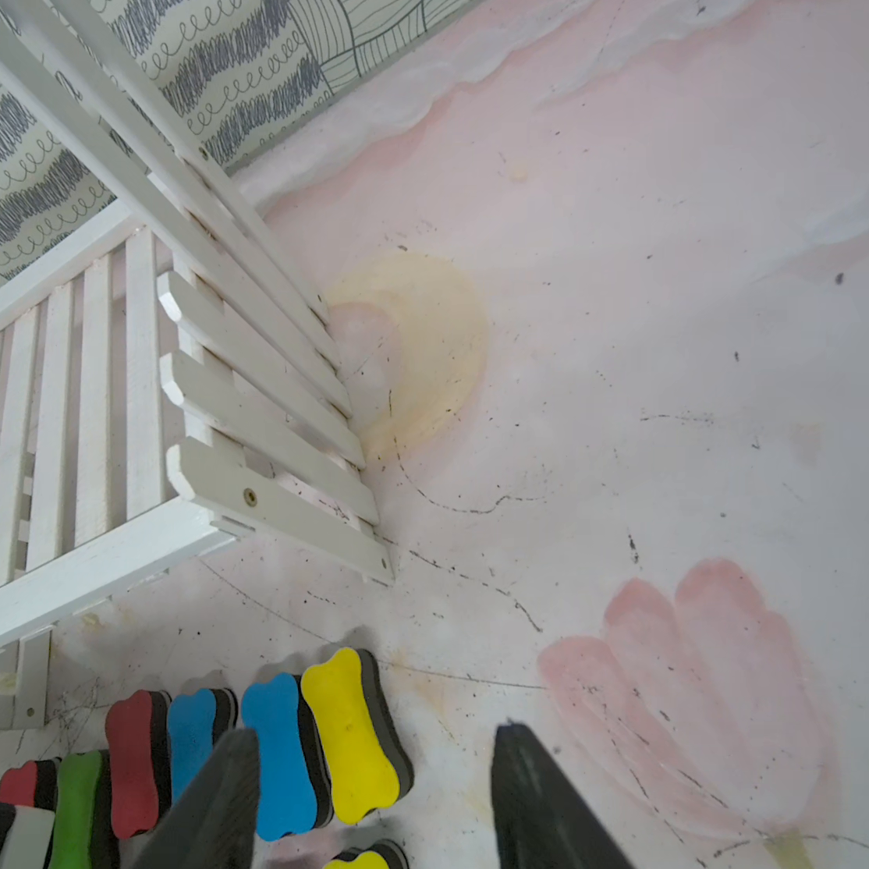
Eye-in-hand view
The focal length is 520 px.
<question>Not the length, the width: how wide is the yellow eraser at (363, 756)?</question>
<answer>roughly 4 cm</answer>
